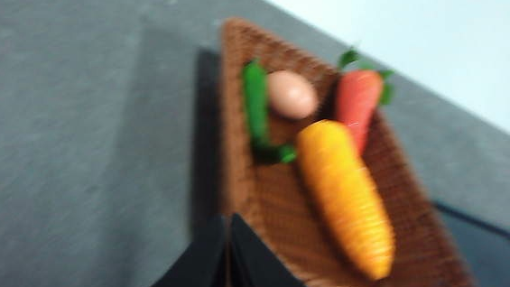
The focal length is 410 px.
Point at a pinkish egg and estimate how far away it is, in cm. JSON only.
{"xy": [292, 95], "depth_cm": 40.4}
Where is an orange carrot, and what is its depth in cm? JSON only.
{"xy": [358, 101], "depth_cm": 41.9}
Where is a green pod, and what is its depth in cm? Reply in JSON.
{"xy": [256, 101], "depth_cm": 36.8}
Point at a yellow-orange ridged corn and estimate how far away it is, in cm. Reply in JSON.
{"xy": [347, 194], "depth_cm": 31.5}
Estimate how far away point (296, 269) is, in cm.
20.5
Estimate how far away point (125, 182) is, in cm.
27.8
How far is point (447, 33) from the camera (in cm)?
79.3
